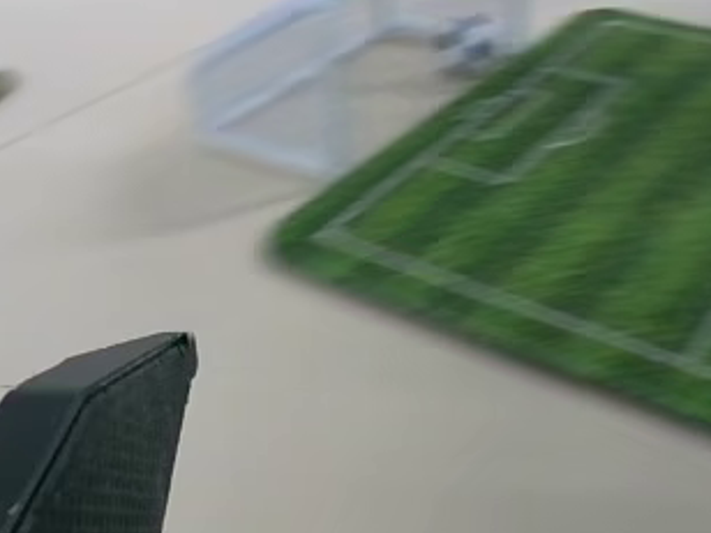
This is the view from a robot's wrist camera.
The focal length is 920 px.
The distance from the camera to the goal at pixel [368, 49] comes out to 35.8 centimetres.
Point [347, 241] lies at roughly 24.8 centimetres from the camera.
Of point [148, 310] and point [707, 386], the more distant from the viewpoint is point [148, 310].
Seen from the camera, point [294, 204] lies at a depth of 27.1 centimetres.
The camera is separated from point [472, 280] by 22.7 centimetres.
